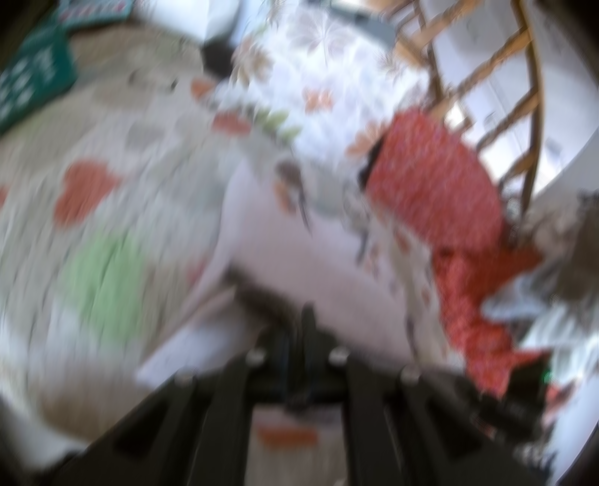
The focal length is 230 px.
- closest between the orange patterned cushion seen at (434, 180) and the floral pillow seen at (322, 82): floral pillow
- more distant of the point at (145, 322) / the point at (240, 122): point at (240, 122)
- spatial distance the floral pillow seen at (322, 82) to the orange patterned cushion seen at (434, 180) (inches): 18
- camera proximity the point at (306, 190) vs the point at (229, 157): point at (229, 157)
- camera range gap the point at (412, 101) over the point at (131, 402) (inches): 13
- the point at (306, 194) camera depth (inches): 17
